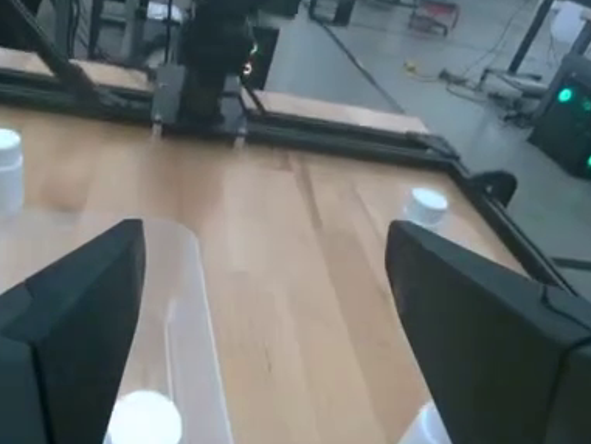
i need the depth for the basket seen at [185, 284]
a. 261 mm b. 419 mm
Answer:
b.
Tell me which way, left or right, the TCP should go for the basket seen at [185, 284].
a. right b. left
Answer:
b.
